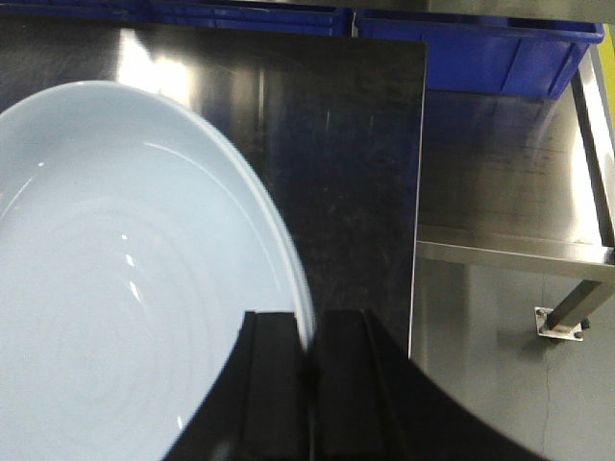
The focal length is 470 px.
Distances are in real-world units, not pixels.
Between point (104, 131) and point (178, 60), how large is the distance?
1.120ft

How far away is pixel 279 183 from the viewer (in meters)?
0.39

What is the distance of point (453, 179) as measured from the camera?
85.0cm

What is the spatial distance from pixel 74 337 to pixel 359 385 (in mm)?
122

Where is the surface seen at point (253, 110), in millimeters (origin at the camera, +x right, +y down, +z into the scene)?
(-49, -95, 436)

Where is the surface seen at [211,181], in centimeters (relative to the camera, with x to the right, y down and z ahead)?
(-3.0, -1.1, 15.2)

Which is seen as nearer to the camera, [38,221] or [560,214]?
[38,221]

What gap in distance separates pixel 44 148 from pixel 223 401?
13.2cm

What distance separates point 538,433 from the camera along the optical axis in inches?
40.11

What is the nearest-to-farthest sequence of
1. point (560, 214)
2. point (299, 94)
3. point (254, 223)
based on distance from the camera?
point (254, 223) → point (299, 94) → point (560, 214)

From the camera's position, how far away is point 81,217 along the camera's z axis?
17.5 centimetres

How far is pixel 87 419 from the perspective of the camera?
160 mm

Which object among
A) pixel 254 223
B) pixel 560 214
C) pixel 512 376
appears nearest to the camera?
pixel 254 223

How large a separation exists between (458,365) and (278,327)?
3.619ft

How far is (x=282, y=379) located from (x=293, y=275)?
32 millimetres

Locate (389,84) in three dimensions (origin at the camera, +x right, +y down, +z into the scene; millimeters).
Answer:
(77, -123, 446)

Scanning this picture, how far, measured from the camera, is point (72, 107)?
158 mm

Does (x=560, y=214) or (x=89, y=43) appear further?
(x=560, y=214)

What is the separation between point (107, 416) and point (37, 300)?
5.0 centimetres

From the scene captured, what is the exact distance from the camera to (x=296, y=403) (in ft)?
0.27

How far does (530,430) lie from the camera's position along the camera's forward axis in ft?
3.37

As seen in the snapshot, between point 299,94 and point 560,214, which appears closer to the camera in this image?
point 299,94

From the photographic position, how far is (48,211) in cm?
17.6
